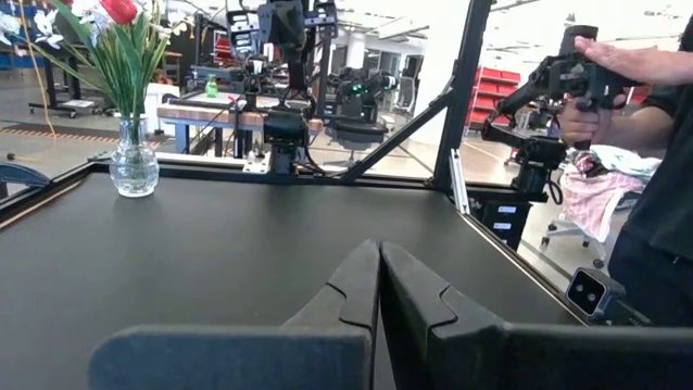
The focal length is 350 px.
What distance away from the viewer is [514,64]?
451.0cm

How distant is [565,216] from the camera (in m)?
2.996

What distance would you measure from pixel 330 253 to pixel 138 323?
0.240 meters

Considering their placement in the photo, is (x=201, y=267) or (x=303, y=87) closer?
(x=201, y=267)

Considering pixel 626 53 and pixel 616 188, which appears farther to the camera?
pixel 616 188

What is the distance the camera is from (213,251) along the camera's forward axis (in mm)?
458

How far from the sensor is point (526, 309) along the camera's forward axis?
41.7cm

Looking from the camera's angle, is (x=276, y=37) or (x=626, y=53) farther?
(x=276, y=37)

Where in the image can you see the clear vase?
(133, 162)

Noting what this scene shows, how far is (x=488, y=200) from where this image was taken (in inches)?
32.28

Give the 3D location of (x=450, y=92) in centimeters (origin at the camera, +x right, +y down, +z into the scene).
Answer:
(21.7, -21.3, 73.3)

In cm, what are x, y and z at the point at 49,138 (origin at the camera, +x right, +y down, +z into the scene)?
(-308.8, -58.7, 364.2)

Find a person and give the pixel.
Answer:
[664,200]

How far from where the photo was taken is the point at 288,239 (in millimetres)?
511

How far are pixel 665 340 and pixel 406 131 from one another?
2.403 ft

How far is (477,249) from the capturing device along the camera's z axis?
55.2cm

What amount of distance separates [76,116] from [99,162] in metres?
5.101

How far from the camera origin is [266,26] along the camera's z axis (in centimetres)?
55.5

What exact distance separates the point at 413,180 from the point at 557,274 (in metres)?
2.086
